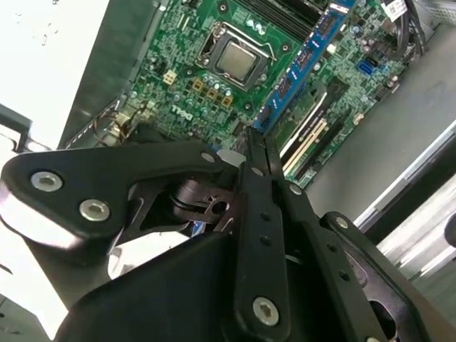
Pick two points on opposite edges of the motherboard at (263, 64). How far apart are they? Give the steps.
Actual size ≈ 24.5 cm
Endpoints: (161, 20), (369, 111)
Size in pixels = √((369 − 161)² + (111 − 20)²) = 227 px
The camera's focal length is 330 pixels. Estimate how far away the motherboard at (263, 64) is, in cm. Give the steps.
Distance from the camera = focal length × actual size ÷ size in pixels = 330 × 24.5 ÷ 227 = 35.6 cm
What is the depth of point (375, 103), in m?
0.368
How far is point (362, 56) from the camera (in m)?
0.343
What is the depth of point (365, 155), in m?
0.347
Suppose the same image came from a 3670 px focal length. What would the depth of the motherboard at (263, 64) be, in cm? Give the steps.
Distance from the camera = focal length × actual size ÷ size in pixels = 3670 × 24.5 ÷ 227 = 396.1 cm
